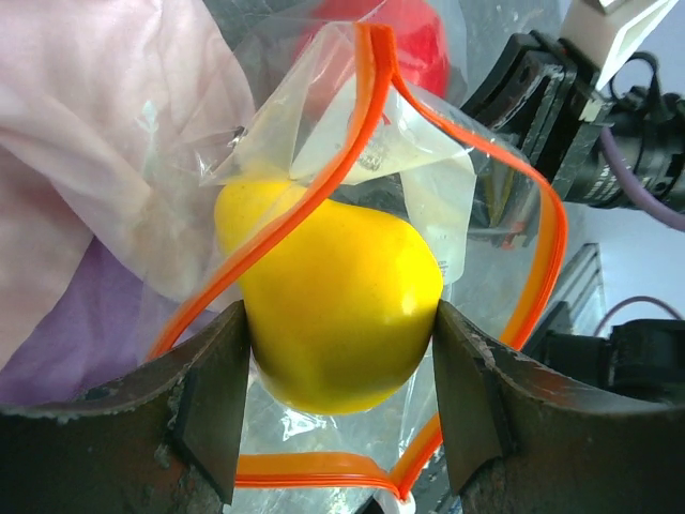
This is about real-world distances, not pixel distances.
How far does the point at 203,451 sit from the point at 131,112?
0.121 m

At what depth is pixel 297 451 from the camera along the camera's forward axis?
22.4 cm

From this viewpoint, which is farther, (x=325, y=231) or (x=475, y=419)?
(x=325, y=231)

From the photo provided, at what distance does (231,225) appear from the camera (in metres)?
0.136

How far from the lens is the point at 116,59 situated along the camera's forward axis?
0.462 feet

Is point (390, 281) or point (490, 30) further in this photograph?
point (490, 30)

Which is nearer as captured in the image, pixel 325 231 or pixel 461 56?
pixel 325 231

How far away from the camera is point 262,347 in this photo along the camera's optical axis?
123 millimetres

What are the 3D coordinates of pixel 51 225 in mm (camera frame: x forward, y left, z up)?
(139, 100, 10)

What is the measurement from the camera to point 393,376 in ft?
0.401

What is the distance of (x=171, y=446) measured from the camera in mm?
76

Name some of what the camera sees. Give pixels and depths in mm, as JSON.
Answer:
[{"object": "yellow fake pear", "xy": [343, 290], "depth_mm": 116}]

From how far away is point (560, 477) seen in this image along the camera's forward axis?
2.39 inches

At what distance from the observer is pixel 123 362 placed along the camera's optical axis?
6.30 inches

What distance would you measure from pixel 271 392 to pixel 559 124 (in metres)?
0.174

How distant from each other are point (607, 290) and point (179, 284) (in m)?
0.754

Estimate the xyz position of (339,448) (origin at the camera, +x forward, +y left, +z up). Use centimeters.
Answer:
(24.8, 0.6, -11.4)

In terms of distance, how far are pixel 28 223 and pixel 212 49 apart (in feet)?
0.324
